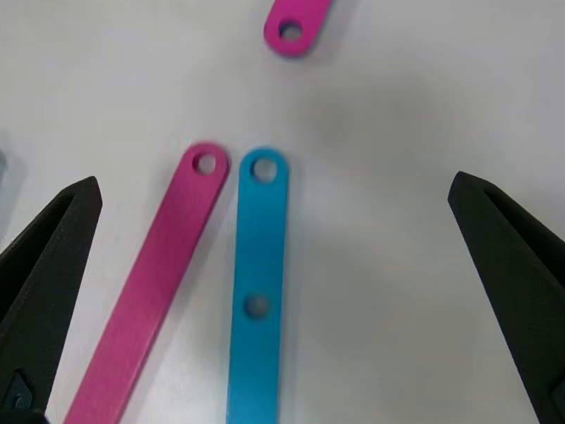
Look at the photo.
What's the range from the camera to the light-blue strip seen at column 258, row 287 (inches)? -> 6.6
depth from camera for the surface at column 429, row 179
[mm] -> 179
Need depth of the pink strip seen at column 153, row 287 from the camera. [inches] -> 6.5
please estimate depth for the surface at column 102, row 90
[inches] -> 7.1
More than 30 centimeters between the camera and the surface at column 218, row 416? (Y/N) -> N
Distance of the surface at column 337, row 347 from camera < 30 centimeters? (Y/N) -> Y
